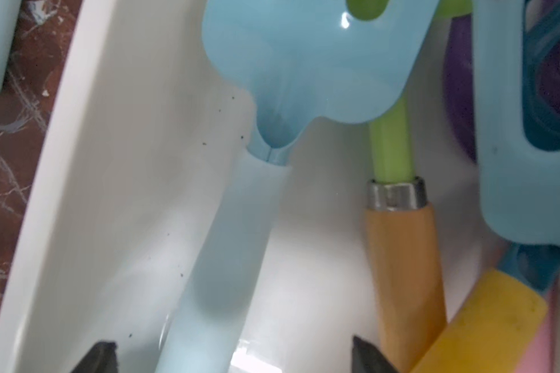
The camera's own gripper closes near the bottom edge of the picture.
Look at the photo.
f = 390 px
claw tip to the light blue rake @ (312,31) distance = 8.7 cm
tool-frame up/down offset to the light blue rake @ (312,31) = 6.3 cm up
